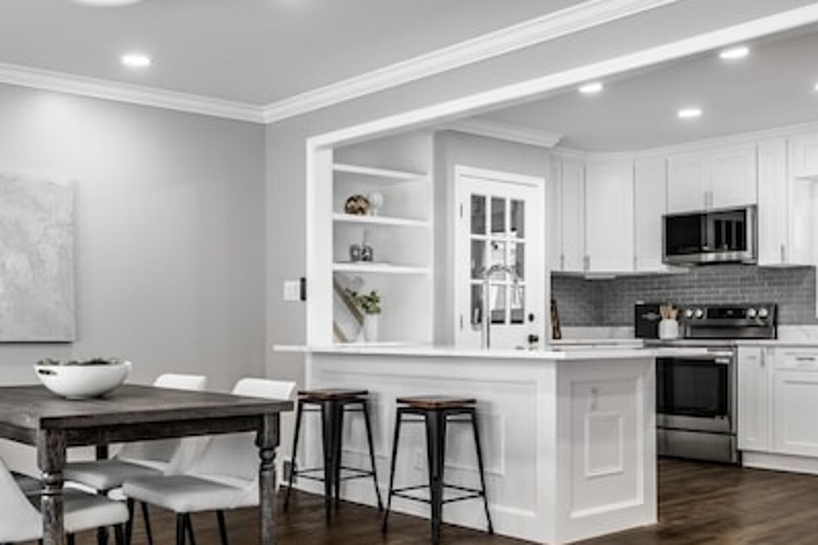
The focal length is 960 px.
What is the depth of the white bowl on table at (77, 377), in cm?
361.9
